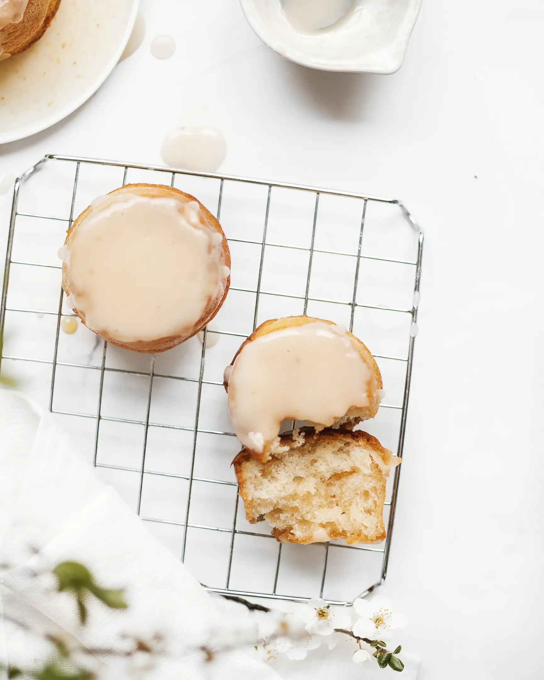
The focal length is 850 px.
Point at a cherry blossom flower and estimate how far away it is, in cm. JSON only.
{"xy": [376, 619], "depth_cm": 37.7}
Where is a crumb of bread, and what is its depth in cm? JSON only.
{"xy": [318, 487], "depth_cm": 36.4}
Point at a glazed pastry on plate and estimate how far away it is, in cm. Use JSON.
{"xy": [146, 267], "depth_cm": 34.8}
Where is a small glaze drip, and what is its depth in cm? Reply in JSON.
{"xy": [194, 148], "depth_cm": 38.8}
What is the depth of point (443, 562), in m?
0.394
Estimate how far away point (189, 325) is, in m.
0.351
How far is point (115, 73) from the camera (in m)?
0.385
